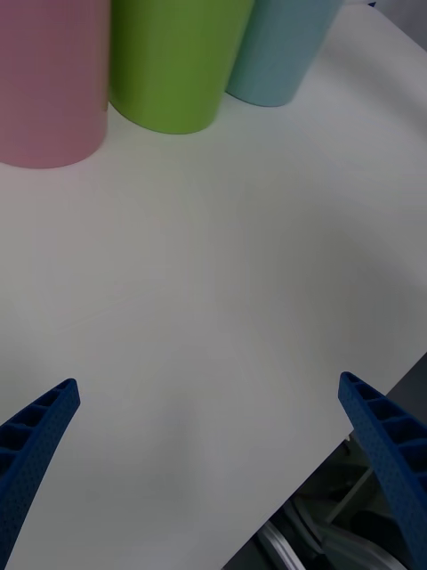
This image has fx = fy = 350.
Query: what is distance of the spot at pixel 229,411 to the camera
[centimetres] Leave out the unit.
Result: 30.8
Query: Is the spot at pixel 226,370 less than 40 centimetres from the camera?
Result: Yes
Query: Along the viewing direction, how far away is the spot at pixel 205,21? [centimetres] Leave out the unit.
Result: 32.0
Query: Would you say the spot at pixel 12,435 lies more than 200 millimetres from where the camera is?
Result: No
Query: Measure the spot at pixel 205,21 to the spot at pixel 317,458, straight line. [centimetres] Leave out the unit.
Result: 41.4
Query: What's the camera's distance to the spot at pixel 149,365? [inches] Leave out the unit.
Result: 11.9
